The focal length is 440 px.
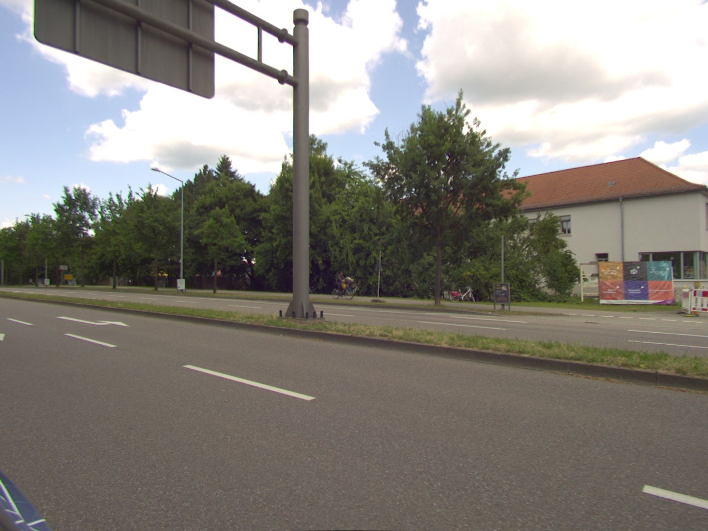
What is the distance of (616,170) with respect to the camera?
136 ft

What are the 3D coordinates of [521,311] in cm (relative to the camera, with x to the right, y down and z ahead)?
(751, 200, 1994)

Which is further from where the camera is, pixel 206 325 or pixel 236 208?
pixel 236 208

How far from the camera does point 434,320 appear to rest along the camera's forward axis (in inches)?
596

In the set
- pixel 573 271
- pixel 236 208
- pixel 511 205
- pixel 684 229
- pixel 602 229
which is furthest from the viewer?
pixel 236 208

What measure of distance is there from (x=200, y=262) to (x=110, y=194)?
1325cm

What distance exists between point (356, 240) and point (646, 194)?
75.9 feet

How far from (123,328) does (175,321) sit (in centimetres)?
168

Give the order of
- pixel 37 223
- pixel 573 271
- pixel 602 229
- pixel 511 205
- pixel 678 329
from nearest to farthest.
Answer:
pixel 678 329 → pixel 511 205 → pixel 573 271 → pixel 602 229 → pixel 37 223

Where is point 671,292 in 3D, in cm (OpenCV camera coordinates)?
(1862, 154, 2607)

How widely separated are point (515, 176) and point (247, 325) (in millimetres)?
14941

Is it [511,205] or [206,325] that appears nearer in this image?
[206,325]

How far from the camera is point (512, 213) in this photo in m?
20.9

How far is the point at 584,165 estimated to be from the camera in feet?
148

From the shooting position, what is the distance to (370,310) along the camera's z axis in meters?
20.1

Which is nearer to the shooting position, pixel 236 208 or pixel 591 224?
pixel 591 224

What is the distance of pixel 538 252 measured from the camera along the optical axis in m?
34.9

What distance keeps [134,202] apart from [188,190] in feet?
74.9

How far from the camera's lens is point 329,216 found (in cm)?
2633

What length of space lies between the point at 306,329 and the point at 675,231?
3542cm

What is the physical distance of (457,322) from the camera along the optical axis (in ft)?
47.9

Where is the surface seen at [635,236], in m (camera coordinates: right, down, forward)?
(22.74, -2.26, 35.81)

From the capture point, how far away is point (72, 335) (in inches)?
416
